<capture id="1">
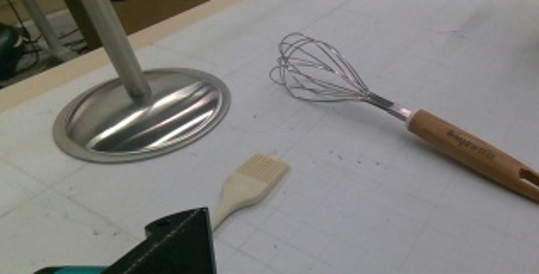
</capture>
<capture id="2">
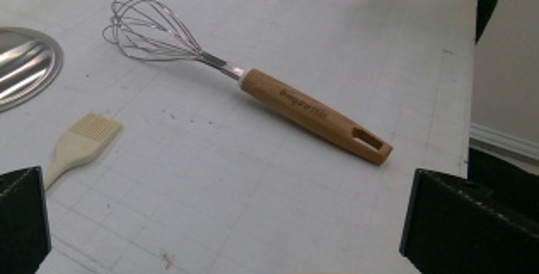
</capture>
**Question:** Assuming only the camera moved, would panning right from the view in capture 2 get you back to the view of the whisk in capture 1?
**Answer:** no

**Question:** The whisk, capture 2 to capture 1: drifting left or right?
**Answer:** right

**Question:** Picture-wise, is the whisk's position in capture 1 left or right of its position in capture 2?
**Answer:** right

